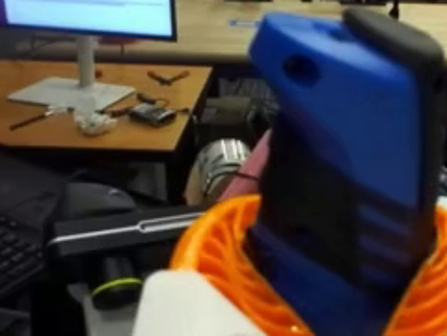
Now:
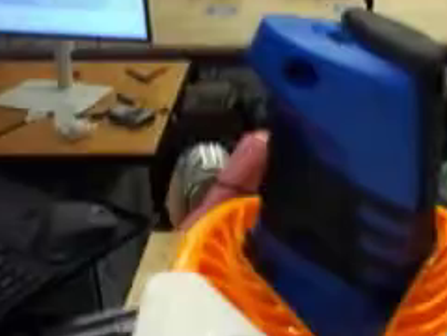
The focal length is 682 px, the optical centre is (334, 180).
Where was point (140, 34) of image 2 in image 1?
[165, 33]
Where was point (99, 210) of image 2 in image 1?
[115, 192]
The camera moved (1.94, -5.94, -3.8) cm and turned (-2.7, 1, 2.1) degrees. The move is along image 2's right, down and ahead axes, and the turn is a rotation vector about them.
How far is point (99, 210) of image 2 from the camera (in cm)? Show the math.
In image 1: (115, 192)
Lens distortion: small
With the camera's turn undone = (115, 192) rotated by (2.7, -1, -2.1) degrees = (102, 168)
Parallax in y = 168 - 210 = -42 px
Pixels from centre = 168 - 180 = -12 px
Depth = (focal length * move down - pixels from centre * move ahead) / parallax = (682 * (-5.94) - (-12) * (-3.8)) / (-42) = (-4051.08 - 45.6) / (-42) = -4096.68 / (-42) = 97.5 cm
